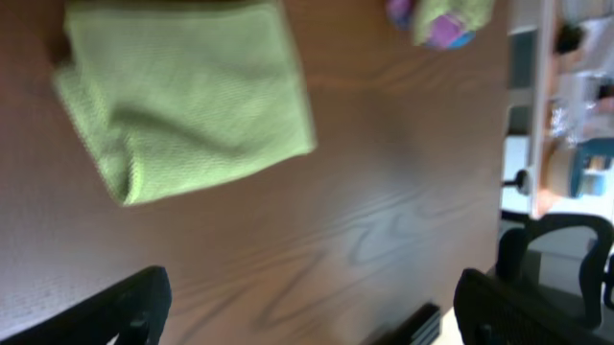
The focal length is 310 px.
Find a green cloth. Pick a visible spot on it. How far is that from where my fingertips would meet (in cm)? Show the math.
Where the fingertips would meet: at (306, 283), depth ≈ 9.5 cm
Green cloth: at (179, 84), depth ≈ 19.7 cm
Ahead = object depth - fingertip depth = 19.7 - 9.5 = 10.2 cm
Right of the fingertips ≈ -8.2 cm
Down from the fingertips ≈ -9.0 cm
Distance = √(ahead² + right² + down²) = √(10.2² + (-8.2)² + (-9.0)²) = 15.9 cm
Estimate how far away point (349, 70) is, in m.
0.362
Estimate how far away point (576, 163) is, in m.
0.959
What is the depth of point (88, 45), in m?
0.169
